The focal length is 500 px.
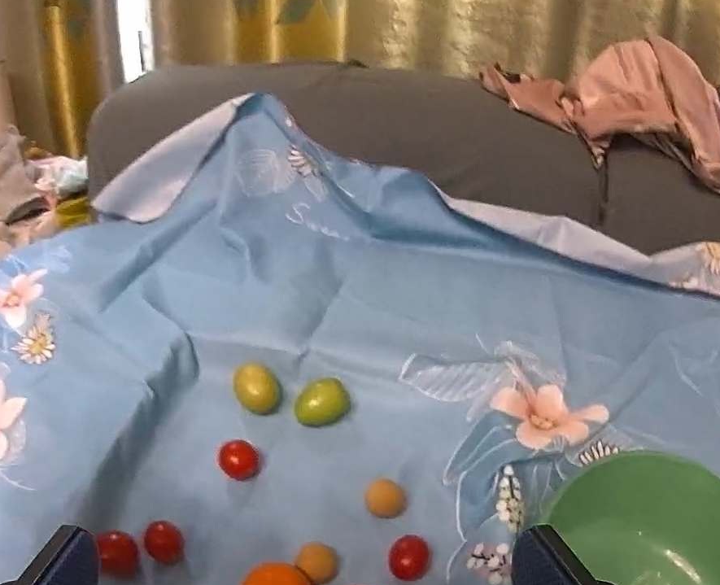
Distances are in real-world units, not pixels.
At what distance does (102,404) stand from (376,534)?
9.40 inches

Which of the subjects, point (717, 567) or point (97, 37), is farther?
point (97, 37)

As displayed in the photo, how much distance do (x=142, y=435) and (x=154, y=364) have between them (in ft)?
0.209

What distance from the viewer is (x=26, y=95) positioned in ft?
3.456

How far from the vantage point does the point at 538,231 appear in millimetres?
623

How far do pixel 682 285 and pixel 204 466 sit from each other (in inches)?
24.02

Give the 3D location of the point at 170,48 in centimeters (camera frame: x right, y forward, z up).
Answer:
(-39.4, 96.4, 55.9)

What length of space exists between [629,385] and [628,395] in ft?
0.038

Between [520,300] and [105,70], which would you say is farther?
[105,70]

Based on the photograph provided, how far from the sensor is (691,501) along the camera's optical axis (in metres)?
0.271

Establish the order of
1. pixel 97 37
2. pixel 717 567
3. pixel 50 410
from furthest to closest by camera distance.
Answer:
pixel 97 37 > pixel 50 410 > pixel 717 567

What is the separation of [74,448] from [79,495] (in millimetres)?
68

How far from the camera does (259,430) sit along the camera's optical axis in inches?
14.88

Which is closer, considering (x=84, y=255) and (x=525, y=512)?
(x=525, y=512)

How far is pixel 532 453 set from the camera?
32.8cm

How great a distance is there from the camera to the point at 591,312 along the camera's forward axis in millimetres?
549

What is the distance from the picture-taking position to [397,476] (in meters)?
0.346

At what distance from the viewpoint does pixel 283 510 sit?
316 mm

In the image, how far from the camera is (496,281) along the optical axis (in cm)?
59.3

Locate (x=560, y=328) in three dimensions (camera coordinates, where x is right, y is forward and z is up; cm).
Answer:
(21.6, 51.0, -3.2)

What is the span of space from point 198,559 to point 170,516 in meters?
0.041

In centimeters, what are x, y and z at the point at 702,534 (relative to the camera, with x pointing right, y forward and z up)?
(25.1, 26.5, -15.4)

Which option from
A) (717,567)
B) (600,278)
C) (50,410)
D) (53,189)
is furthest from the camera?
(53,189)
